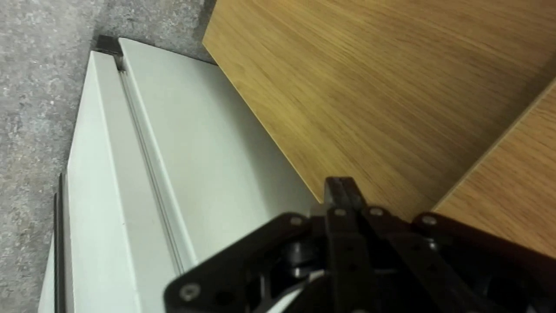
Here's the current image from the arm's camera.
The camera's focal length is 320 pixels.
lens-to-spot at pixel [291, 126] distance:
16 in
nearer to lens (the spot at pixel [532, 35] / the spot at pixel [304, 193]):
the spot at pixel [532, 35]
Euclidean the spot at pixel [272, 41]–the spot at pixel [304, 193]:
9 in
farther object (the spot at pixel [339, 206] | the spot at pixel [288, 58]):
the spot at pixel [288, 58]
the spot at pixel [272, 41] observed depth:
18 in
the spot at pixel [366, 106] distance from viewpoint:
13 in
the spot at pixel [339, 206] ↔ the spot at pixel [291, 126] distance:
11 in
